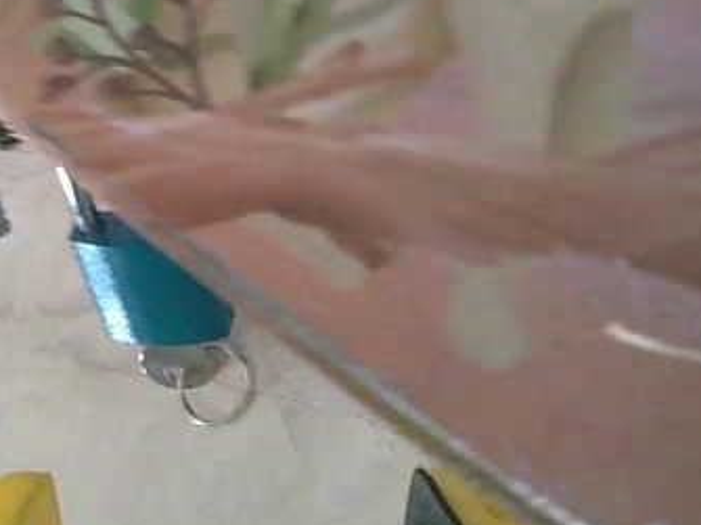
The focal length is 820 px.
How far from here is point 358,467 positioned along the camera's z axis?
14.3 cm

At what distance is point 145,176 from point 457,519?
44 mm

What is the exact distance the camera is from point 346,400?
14.7 cm

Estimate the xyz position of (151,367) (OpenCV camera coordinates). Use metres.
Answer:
(-0.041, 0.022, 0.170)

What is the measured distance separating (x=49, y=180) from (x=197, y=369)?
0.071m

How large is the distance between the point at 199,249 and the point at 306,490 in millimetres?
94

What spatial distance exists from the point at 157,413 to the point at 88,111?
4.22 inches

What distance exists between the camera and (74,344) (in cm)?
18.2

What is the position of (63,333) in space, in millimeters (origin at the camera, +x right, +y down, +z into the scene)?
(-66, 17, 184)

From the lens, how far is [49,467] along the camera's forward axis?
17.6cm

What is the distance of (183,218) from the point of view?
0.062m

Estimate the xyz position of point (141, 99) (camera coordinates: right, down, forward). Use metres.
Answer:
(-0.018, -0.014, 0.067)

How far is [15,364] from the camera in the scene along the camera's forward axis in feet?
0.621

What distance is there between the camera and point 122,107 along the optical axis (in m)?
0.068

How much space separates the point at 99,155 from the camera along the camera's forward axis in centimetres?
6.7

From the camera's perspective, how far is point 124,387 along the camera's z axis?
6.76 inches
